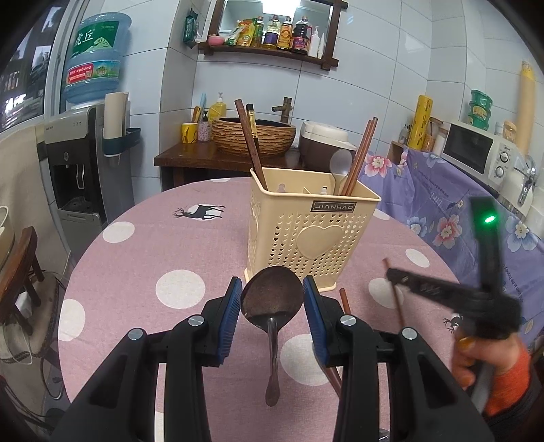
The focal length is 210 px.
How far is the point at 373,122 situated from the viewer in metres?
0.246

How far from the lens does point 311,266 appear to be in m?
0.249

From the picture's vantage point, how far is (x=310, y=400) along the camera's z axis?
15.6 centimetres

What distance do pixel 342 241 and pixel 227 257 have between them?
178 millimetres

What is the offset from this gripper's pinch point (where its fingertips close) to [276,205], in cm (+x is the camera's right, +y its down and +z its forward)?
(0.4, -5.5, 5.3)

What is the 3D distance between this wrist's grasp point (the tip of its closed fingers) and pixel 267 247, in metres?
0.083

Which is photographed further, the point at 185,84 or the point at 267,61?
the point at 267,61

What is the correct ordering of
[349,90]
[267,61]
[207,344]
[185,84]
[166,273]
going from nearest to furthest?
1. [207,344]
2. [166,273]
3. [185,84]
4. [267,61]
5. [349,90]

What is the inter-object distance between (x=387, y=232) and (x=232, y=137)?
0.642 m

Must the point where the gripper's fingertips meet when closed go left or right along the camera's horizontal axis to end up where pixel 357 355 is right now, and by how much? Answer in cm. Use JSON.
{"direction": "right", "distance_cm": 2.7}

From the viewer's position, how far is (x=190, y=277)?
0.897 ft

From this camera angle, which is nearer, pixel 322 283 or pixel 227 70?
pixel 322 283

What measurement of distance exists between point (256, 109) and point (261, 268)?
108.1 centimetres

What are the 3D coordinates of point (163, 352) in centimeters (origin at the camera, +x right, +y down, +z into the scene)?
(-4.1, 4.7, 6.0)

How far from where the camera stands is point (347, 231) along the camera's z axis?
22.8 centimetres

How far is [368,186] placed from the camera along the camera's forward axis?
0.787 m

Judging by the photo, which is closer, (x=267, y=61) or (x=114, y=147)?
(x=114, y=147)

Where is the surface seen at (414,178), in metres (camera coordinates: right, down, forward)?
(0.774, -0.270, 0.927)

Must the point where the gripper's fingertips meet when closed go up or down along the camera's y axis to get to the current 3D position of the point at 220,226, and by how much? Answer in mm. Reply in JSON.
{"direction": "up", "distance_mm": 37}

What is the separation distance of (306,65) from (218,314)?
1.270m

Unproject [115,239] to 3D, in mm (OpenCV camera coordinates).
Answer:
(-286, 21, 299)

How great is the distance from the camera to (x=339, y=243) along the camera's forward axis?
9.34 inches

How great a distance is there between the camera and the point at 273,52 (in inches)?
31.77

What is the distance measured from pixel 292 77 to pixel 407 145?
2.596 ft

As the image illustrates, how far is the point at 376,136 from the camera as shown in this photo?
3.727ft

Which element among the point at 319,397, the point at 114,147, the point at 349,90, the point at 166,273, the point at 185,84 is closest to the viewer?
the point at 319,397

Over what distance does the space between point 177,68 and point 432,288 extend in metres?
1.106
